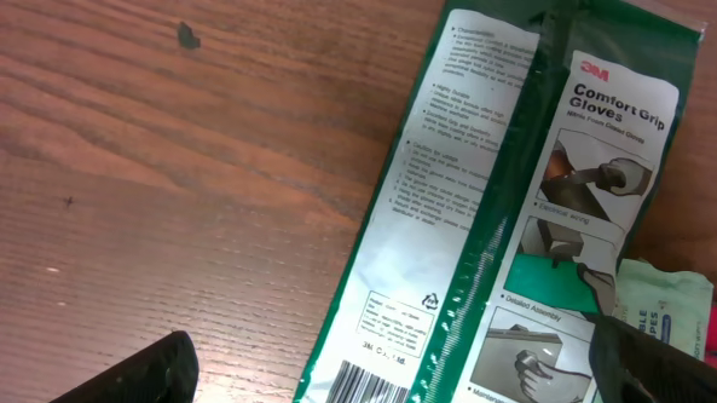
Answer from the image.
**Looking at this frame, how far are the fingertips from the package located at (485, 242)? Roughly is fine. Use a full sentence.**
Distance from the claw tips to the package located at (485, 242) is estimated at 11 cm.

**On which side, left or right, of the fingers is the pale green packet located at (664, 301)? Use a full sentence.**
To bring the tool in line with the pale green packet located at (664, 301), nudge it right.

**What's the approach distance from the fingertips to the pale green packet located at (664, 301)? Roughly is fine. Use a full sentence.**
The pale green packet located at (664, 301) lies ahead of the gripper tips, along the gripper axis, by 9 cm.

